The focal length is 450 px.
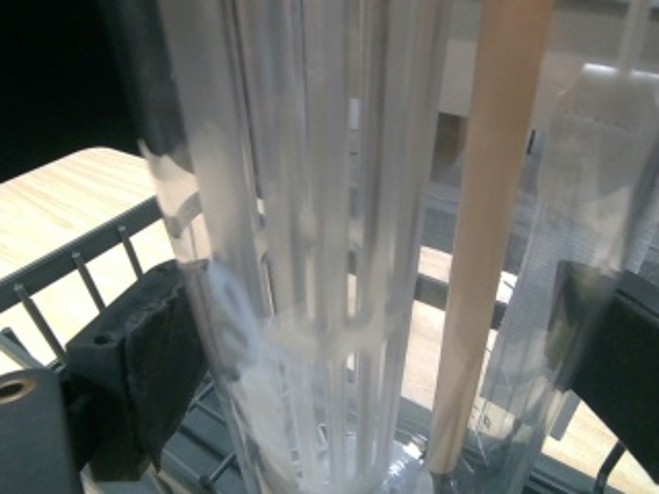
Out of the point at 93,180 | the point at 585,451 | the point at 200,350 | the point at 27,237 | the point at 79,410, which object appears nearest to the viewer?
the point at 79,410

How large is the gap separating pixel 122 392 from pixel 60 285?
283mm

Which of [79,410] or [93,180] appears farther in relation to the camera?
[93,180]

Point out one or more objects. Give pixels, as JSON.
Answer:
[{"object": "beige straw", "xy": [491, 206]}]

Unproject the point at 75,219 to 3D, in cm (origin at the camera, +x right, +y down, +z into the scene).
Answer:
(-20.7, -2.3, 36.7)

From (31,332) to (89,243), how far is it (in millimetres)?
144

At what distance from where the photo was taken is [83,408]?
6.2 cm

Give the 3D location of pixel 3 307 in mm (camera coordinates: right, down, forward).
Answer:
(-104, 19, 144)

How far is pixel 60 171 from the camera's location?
1.449 feet

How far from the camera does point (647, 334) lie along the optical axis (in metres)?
0.070

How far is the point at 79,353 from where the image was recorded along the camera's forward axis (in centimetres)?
6.3

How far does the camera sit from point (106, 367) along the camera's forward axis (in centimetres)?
6.3

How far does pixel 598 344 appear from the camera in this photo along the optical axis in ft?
0.261

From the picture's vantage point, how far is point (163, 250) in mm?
327

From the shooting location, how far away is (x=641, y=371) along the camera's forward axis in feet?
0.234

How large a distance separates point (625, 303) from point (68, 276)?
0.328m

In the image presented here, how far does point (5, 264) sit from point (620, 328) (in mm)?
376

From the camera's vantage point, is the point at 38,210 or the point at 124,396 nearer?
the point at 124,396
